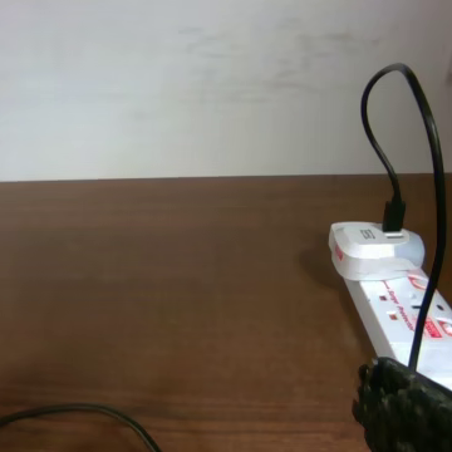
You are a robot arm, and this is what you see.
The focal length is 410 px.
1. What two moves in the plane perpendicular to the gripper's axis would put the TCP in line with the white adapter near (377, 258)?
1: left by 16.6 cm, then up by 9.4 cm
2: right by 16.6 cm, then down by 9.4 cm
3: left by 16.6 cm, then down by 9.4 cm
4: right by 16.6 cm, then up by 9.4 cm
2
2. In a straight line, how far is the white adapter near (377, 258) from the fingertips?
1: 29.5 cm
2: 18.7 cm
1
